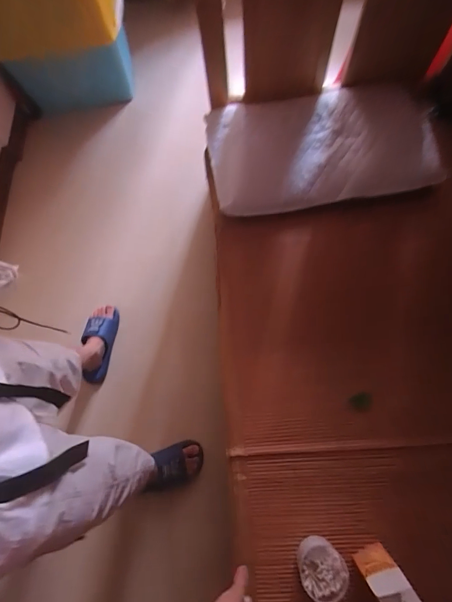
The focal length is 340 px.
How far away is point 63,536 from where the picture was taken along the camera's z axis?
512 millimetres

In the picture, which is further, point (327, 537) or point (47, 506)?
point (327, 537)

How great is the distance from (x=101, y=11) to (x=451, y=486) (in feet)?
6.126

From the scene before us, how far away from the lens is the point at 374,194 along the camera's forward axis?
3.311 feet

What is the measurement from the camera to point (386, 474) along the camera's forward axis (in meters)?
0.834

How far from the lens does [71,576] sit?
0.973 meters

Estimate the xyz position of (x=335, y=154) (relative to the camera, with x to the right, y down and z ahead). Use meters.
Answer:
(0.335, -0.452, 1.014)

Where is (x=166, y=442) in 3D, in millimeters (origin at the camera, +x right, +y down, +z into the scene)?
(-223, 521, 1271)

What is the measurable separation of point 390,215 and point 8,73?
1746 millimetres

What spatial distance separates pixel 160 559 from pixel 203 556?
125mm

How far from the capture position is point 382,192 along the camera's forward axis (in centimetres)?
100.8

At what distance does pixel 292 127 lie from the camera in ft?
2.970

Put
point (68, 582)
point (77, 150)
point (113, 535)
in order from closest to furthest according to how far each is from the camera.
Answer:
point (68, 582)
point (113, 535)
point (77, 150)

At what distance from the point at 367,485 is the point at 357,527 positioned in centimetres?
9.2

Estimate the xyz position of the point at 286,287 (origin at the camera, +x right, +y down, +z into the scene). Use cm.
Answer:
(21.8, -5.3, 122.2)

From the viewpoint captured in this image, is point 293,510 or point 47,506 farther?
point 293,510

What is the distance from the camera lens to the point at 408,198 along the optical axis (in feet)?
3.301

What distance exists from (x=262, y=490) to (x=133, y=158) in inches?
68.03

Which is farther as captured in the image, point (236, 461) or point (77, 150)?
point (77, 150)

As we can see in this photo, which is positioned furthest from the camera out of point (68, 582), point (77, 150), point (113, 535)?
point (77, 150)

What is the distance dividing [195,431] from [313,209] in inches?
35.17

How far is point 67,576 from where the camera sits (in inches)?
38.21

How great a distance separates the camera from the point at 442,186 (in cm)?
96.9
